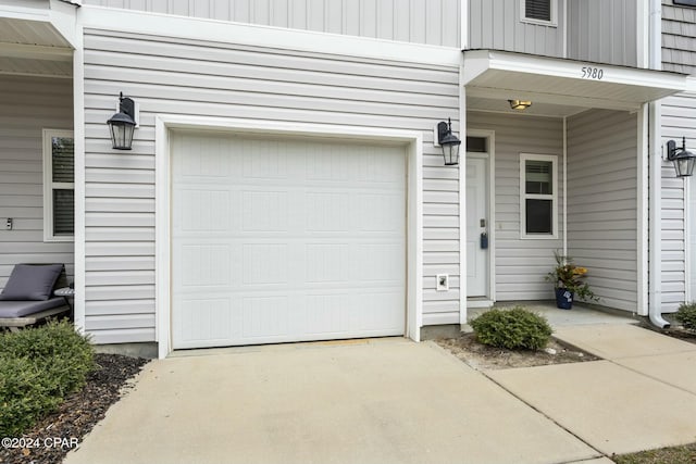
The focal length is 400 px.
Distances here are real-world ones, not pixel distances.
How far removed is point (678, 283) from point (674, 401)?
8.96ft

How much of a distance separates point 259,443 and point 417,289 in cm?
235

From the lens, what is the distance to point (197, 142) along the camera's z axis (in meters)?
3.97

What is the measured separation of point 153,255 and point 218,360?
1120 millimetres

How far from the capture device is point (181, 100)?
12.4 feet

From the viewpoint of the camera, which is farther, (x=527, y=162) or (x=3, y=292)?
(x=527, y=162)

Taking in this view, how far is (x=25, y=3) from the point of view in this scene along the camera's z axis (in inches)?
124

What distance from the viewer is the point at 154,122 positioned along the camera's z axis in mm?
3709

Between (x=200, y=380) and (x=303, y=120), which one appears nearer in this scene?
(x=200, y=380)

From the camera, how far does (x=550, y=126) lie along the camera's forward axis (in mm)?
5914

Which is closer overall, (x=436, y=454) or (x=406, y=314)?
(x=436, y=454)

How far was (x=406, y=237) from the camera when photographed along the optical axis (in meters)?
4.44

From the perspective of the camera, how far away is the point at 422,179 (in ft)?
14.0

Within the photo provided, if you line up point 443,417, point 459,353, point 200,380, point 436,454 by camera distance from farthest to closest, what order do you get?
point 459,353, point 200,380, point 443,417, point 436,454

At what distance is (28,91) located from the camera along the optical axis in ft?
14.3

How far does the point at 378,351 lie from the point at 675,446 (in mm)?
2268

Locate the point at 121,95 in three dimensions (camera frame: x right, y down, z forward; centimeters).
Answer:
(-202, -122, 359)

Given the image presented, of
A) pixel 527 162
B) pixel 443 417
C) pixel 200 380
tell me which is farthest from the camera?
pixel 527 162

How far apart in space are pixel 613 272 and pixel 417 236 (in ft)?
9.53

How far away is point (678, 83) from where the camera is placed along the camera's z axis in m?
4.54

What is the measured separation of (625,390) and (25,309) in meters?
5.20

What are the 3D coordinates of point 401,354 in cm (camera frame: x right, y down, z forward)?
(51, 117, 386)

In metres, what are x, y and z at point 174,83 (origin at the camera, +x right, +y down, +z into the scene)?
(-1.61, -1.39, 3.76)
